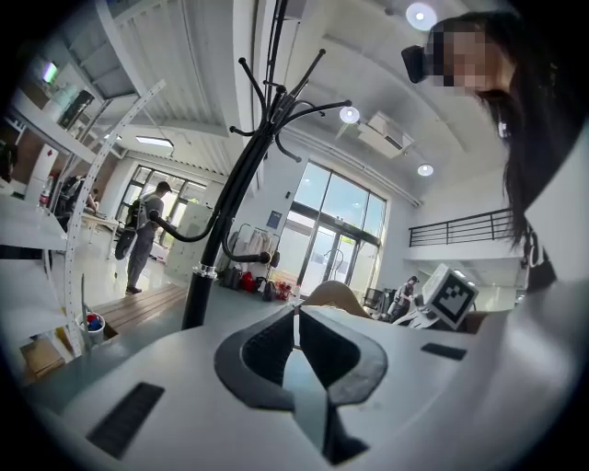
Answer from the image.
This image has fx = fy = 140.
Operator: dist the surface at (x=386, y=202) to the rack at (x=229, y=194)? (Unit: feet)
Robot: Approximately 19.8 feet
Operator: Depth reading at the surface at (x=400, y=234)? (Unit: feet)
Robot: Approximately 15.2 feet
